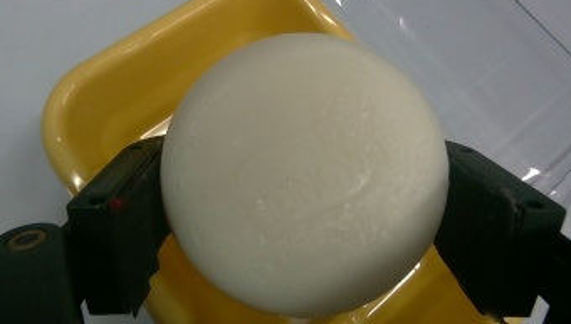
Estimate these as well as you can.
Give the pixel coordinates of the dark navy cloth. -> Not in the image.
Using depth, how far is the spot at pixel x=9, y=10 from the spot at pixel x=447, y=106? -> 17.9cm.
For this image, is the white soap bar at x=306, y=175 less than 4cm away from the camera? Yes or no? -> No.
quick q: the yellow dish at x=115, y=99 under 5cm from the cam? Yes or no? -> No.
